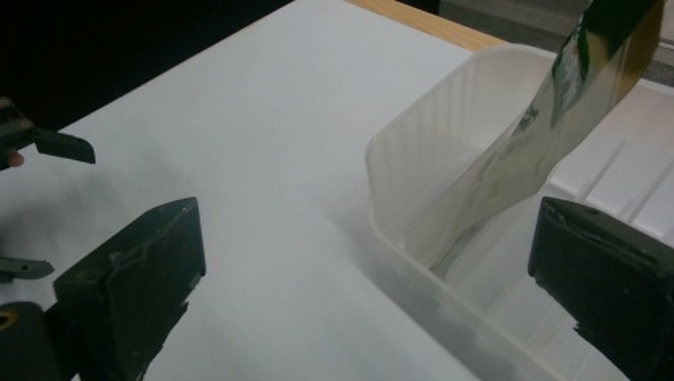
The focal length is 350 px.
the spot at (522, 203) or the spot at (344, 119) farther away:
spot at (344, 119)
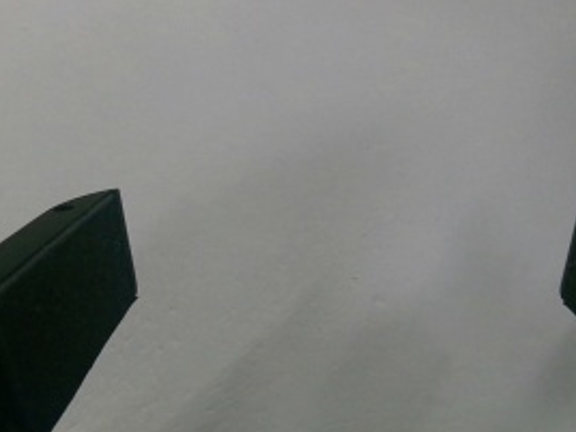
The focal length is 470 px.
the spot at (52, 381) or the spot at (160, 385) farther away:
spot at (160, 385)
